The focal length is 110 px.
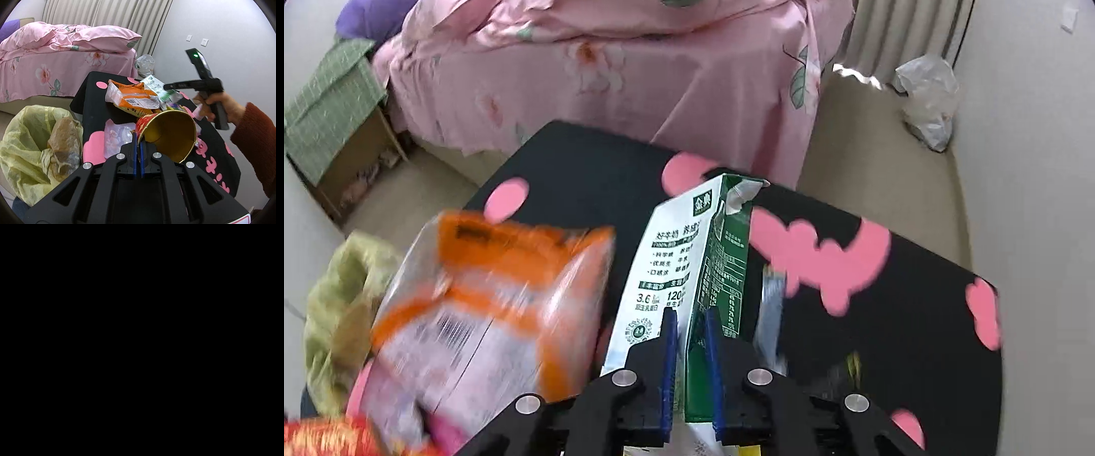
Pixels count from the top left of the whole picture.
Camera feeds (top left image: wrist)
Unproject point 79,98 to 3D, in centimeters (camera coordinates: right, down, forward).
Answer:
(-27.4, -5.7, 45.1)

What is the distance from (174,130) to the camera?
15.1 cm

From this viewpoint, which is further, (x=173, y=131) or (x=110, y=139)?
(x=110, y=139)

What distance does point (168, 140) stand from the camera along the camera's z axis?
0.514ft

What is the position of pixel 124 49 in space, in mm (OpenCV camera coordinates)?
(-52, -269, 408)

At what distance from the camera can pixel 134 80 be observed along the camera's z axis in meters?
0.450

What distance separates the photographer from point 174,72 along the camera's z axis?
1.359 meters

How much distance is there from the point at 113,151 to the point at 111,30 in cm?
46.4

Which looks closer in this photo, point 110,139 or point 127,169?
point 127,169

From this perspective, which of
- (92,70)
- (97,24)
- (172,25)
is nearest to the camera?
(92,70)

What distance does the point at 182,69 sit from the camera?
1.180m

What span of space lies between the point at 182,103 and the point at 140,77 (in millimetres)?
1502

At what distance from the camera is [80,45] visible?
13.94 inches

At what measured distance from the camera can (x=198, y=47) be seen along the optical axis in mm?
883

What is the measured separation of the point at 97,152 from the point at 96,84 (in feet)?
0.742

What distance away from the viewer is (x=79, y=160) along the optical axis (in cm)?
15.0

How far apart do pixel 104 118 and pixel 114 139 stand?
59 millimetres

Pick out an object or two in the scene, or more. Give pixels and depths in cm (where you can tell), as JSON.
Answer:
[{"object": "red-and-gold paper cup", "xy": [165, 133], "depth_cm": 16.2}, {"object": "orange snack wrapper", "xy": [132, 98], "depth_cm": 26.6}, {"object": "black table", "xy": [90, 110], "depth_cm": 22.4}, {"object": "yellow-lined bin", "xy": [34, 138]}]
